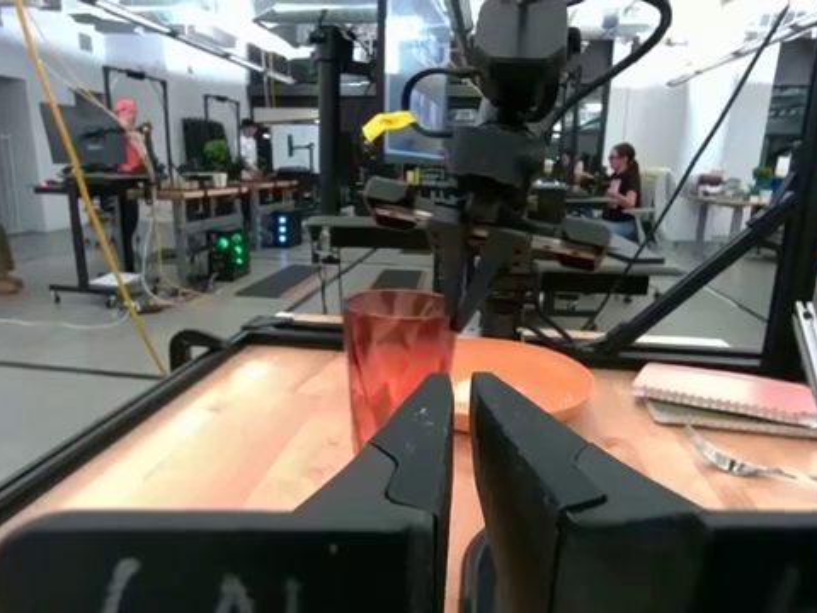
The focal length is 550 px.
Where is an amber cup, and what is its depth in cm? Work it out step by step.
Position in the image: (397, 332)
Opposite edges: (350, 370), (452, 361)
Apparent span = sqrt((452 - 350)**2 + (370 - 361)**2) = 102 px
Actual span ~ 7.3 cm
Distance from the camera = focal length * actual span / apparent span = 550 * 7.3 / 102 = 39.4 cm
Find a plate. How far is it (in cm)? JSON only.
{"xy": [545, 375], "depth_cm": 65.4}
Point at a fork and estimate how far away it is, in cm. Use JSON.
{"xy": [746, 469], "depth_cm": 48.5}
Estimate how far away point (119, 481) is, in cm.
45.3
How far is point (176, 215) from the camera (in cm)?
460.2
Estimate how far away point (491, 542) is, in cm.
9.0
